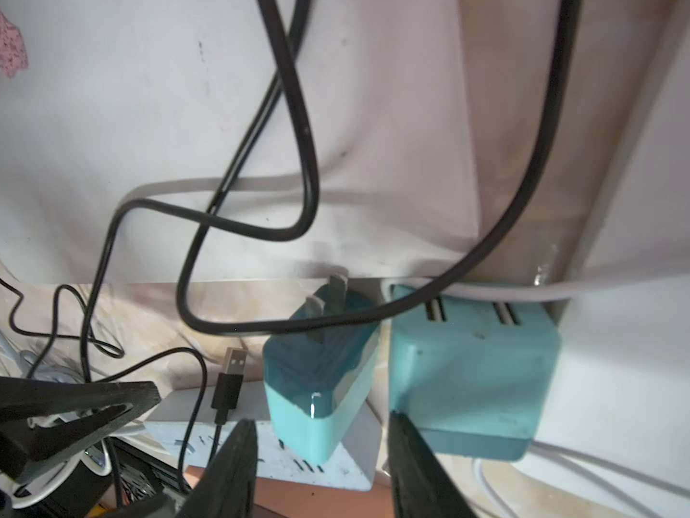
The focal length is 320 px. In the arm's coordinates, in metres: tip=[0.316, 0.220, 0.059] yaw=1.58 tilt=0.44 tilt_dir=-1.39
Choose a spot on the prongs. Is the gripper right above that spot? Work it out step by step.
Prongs: pixel (338, 284)
Where the gripper would land: (323, 439)
Offset right in the picture ≈ -0.009 m, after correcting for the viewing angle (in raw pixels, the point is right of the landing spot)
Offset up in the picture ≈ 0.030 m
Picture right, in the arm's axes = (cos(yaw), sin(yaw)) = (cos(1.58), sin(1.58)) = (-0.009, 1.000)
Picture up, in the arm's axes = (-sin(yaw), cos(yaw)) = (-1.000, -0.009)
Move = offset right × picture right + offset up × picture up = -0.009 × (-0.009, 1.000) + 0.030 × (-1.000, -0.009) = (-0.030, -0.009) m
Target = tip + move = (0.316, 0.220) + (-0.030, -0.009) = (0.286, 0.211) m
Length of the move = √((-0.030)² + (-0.009)²) = 0.031 m
Lined up (within 0.02 m)? 0.031 ≥ 0.02, so no
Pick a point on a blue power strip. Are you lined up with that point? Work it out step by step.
Blue power strip: pixel (355, 459)
Where the gripper would land: (323, 439)
Offset right in the picture ≈ 0.005 m
Offset up in the picture ≈ -0.048 m
Picture right, in the arm's axes = (cos(yaw), sin(yaw)) = (cos(1.58), sin(1.58)) = (-0.009, 1.000)
Picture up, in the arm's axes = (-sin(yaw), cos(yaw)) = (-1.000, -0.009)
Move = offset right × picture right + offset up × picture up = 0.005 × (-0.009, 1.000) + (-0.048) × (-1.000, -0.009) = (0.048, 0.005) m
Target = tip + move = (0.316, 0.220) + (0.048, 0.005) = (0.364, 0.225) m
Length of the move = √(0.048² + 0.005²) = 0.048 m
Lined up (within 0.02 m)? 0.048 ≥ 0.02, so no
